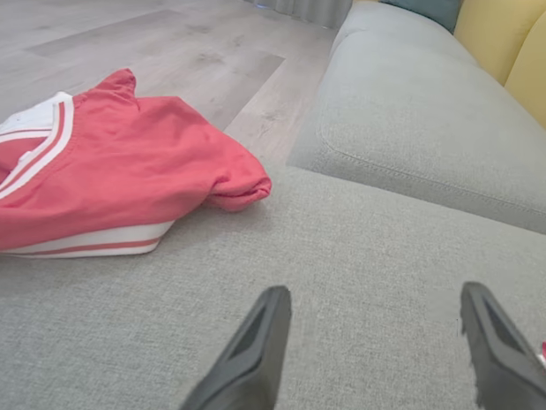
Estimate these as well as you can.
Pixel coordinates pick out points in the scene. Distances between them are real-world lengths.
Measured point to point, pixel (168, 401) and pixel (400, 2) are 270.3 centimeters apart.
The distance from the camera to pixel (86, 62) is 170.4 centimeters.
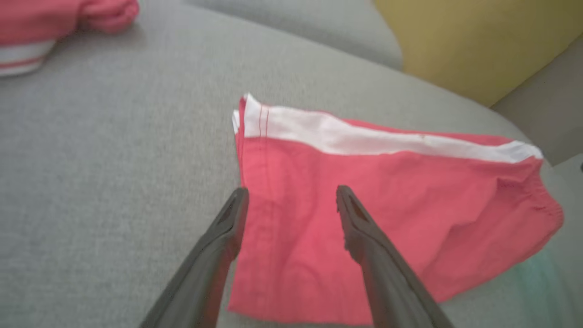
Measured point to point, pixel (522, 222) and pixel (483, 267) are 6.9 centimeters apart.
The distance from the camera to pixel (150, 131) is 15.9 centimeters.
